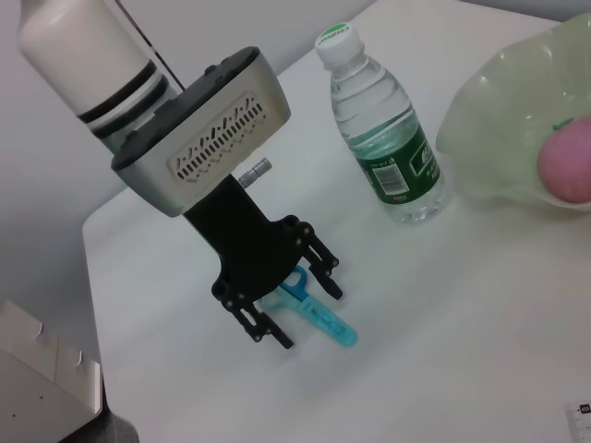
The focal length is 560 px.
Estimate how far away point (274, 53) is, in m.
0.855
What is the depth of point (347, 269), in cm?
49.1
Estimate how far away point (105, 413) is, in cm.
174.3
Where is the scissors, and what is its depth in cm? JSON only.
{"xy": [288, 295], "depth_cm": 49.4}
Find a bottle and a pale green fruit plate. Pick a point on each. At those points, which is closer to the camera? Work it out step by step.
Bottle: at (376, 119), depth: about 42.5 cm
Pale green fruit plate: at (534, 85), depth: about 49.1 cm
Comparison: 42.5 < 49.1
Answer: bottle
